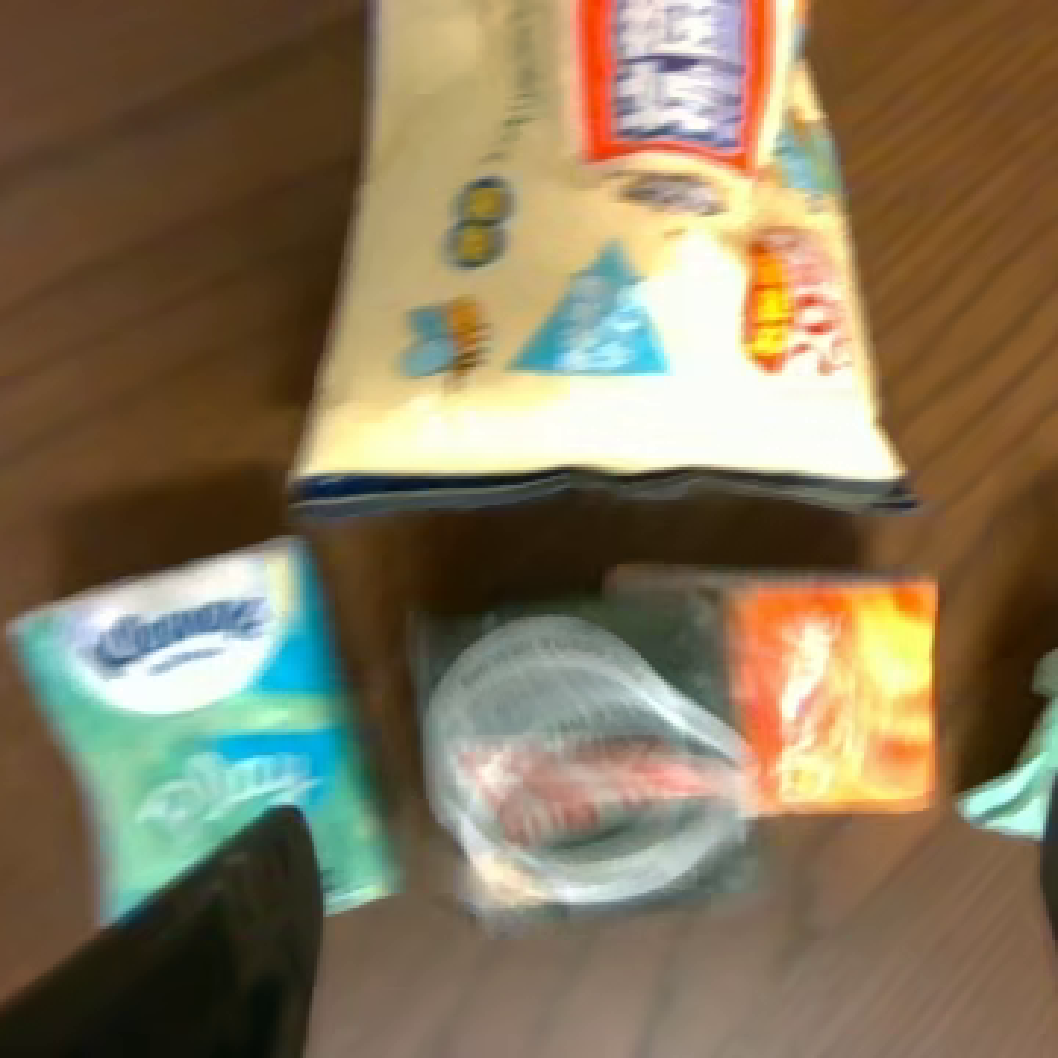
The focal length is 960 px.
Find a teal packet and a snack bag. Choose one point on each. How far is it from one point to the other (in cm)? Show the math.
Teal packet: pixel (177, 662), depth ~ 17.9 cm
Snack bag: pixel (601, 324), depth ~ 19.2 cm
Offset across the image ~ 10.3 cm
Depth offset = 19.2 - 17.9 = 1.3 cm
Total distance = sqrt(offset across the image**2 + depth offset**2) = sqrt(10.3**2 + 1.3**2) = 10.4 cm
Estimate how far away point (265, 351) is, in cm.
21.8
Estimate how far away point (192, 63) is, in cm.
21.9
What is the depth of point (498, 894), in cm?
18.3
